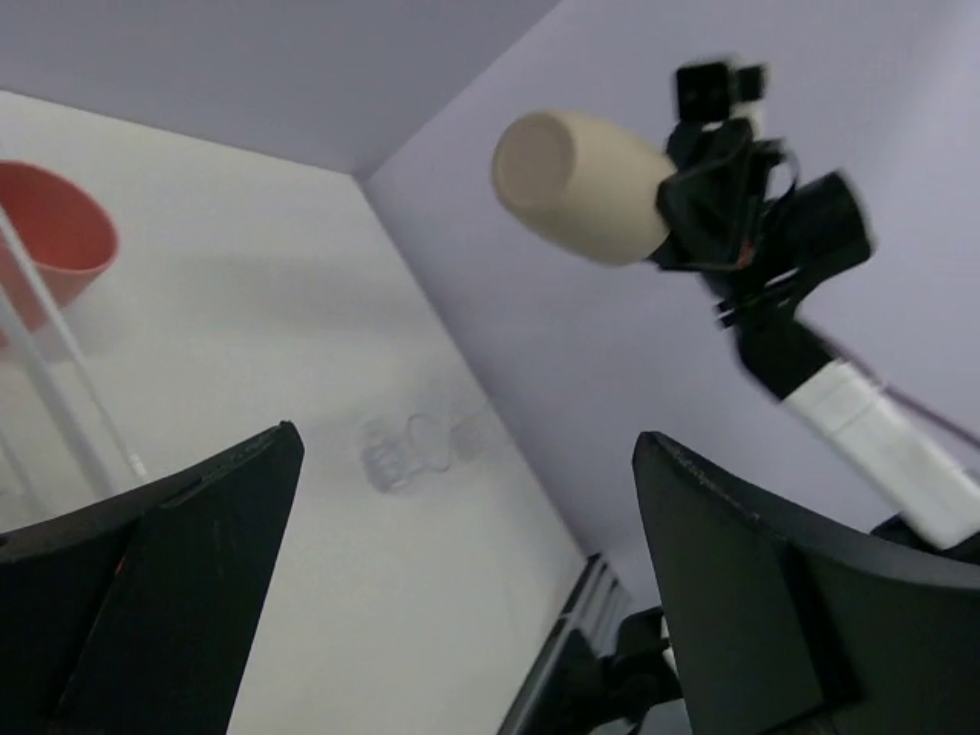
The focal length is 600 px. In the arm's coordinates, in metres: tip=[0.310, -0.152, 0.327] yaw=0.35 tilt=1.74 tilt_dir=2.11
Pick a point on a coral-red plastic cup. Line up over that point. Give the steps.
Coral-red plastic cup: at (66, 233)
Spot straight below the gripper: below the picture
Error right in the picture ≈ -0.144 m
Error up in the picture ≈ 0.242 m
Picture right, in the arm's axes = (cos(yaw), sin(yaw)) = (cos(0.35), sin(0.35)) = (0.939, 0.343)
Picture up, in the arm's axes = (-sin(yaw), cos(yaw)) = (-0.343, 0.939)
Move = error right × picture right + error up × picture up = -0.144 × (0.939, 0.343) + 0.242 × (-0.343, 0.939) = (-0.218, 0.178) m
Goal = tip + move = (0.310, -0.152) + (-0.218, 0.178) = (0.092, 0.026) m
Length of the move = √((-0.218)² + 0.178²) = 0.281 m
Lined up to begin with (within 0.02 m)? 0.281 ≥ 0.02, so no
